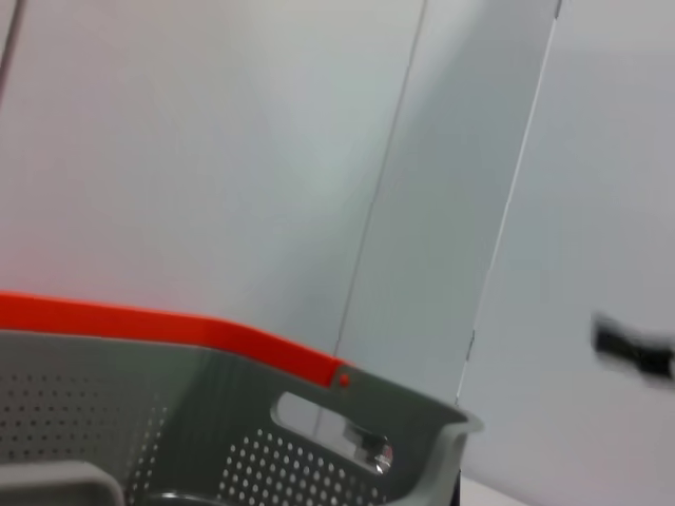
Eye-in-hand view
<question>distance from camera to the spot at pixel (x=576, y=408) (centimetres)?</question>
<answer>approximately 93 cm</answer>
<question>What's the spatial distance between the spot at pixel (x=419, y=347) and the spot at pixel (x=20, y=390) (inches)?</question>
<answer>approximately 22 in</answer>
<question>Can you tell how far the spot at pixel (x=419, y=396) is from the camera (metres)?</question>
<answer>approximately 0.43 m</answer>
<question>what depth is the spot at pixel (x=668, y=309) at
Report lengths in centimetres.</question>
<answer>approximately 87 cm</answer>
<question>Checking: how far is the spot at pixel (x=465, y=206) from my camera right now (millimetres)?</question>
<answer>approximately 878 mm</answer>
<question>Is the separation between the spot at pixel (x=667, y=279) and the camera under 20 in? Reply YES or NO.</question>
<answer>NO</answer>
